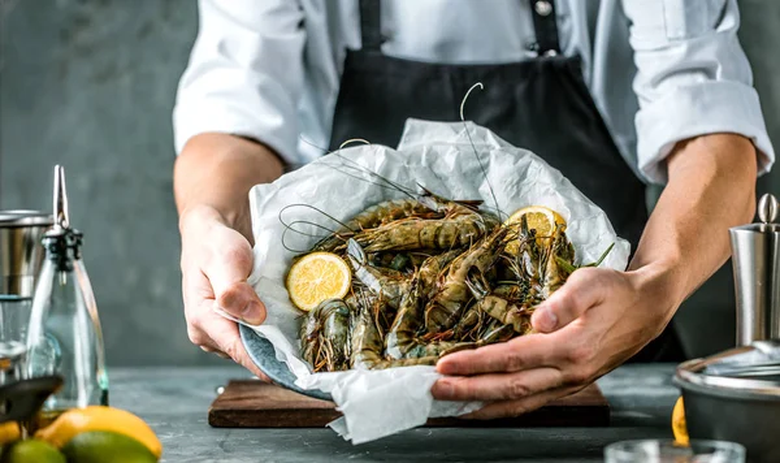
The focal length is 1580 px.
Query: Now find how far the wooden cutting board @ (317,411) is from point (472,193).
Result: Best guess: 1.0ft.
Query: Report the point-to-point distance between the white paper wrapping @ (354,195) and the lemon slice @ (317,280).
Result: That's roughly 0.4ft.
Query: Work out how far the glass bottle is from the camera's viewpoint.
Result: About 4.1ft from the camera.
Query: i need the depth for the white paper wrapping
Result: About 5.3ft from the camera.
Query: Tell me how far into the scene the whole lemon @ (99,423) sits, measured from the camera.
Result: 3.9ft, roughly.
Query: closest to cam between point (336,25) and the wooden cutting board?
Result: Going with the wooden cutting board.
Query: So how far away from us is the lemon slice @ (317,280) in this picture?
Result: That's 4.9ft.
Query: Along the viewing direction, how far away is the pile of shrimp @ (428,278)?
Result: Depth: 4.9ft.
